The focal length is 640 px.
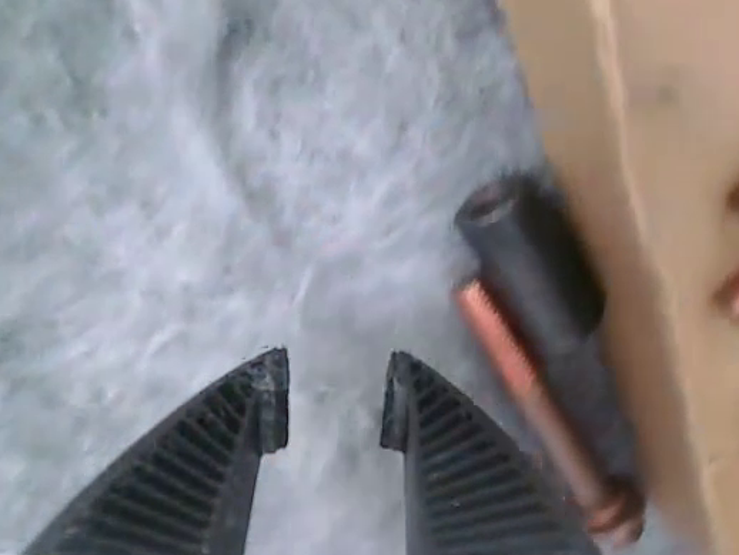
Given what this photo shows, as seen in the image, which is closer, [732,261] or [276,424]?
[276,424]

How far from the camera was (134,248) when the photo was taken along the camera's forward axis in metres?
0.135

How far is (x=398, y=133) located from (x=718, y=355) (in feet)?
0.314

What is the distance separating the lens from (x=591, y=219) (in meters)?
0.128

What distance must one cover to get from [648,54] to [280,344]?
103 millimetres

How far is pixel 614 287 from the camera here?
0.131 m

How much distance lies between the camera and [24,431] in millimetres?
141

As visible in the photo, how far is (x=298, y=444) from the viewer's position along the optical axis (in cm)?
15.1

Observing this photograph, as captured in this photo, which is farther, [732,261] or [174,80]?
[732,261]

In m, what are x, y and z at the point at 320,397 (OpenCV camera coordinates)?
(-0.011, 0.028, 0.149)

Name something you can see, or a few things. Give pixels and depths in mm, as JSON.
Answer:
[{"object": "copper bolt", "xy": [528, 390], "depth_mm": 147}, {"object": "loose black sleeve", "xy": [539, 273], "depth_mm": 132}]

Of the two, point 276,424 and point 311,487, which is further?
point 311,487

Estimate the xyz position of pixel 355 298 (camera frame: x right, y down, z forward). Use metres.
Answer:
(-0.003, 0.005, 0.145)

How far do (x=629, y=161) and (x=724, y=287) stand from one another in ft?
0.223

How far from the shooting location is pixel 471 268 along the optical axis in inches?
5.80

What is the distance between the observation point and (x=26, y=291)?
134 mm

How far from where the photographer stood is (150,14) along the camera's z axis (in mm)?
126

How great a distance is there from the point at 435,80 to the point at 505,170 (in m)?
0.025
